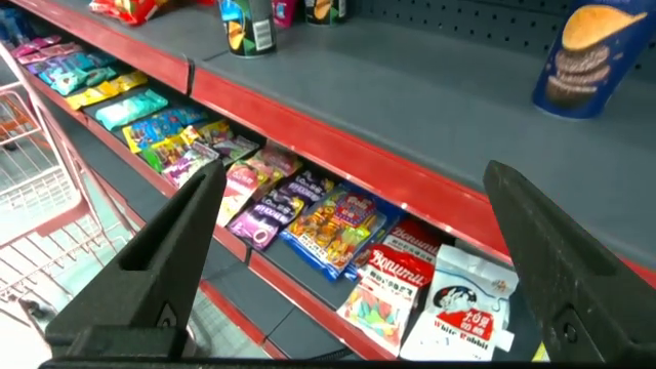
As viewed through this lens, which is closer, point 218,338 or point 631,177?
point 631,177

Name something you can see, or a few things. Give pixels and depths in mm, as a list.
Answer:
- grey red-edged shelf (411, 113): 344 mm

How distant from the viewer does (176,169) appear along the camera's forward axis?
2.991 feet

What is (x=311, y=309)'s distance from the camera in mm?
663

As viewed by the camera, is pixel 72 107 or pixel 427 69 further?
pixel 72 107

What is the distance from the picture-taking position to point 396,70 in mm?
425

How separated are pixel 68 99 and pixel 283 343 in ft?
3.785

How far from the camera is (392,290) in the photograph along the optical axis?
0.617 metres

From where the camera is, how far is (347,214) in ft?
2.480

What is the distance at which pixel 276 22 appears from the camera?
0.554 meters

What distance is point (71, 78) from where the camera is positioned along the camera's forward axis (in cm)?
130.3

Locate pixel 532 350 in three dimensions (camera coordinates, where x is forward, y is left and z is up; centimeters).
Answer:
(58.2, -35.0, -28.3)

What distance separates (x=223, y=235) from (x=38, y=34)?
5.904 feet

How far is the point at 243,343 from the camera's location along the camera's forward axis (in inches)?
43.16

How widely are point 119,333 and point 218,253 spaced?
1.221m

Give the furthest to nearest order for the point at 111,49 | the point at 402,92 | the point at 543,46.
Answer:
1. the point at 111,49
2. the point at 543,46
3. the point at 402,92

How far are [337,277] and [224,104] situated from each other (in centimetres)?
40.0

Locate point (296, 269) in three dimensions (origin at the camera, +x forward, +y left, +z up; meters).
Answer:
(0.696, 0.065, -0.172)
